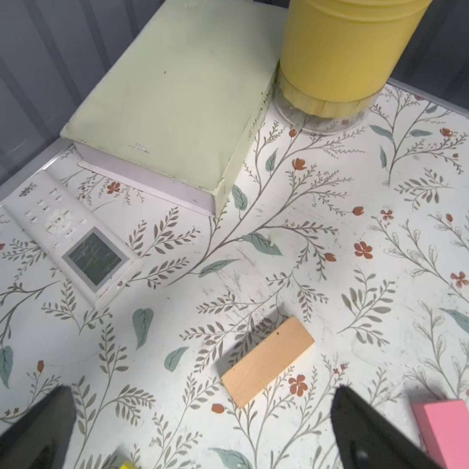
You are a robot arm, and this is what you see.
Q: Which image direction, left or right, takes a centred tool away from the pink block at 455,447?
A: left
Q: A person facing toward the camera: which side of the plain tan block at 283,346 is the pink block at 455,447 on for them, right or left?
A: left
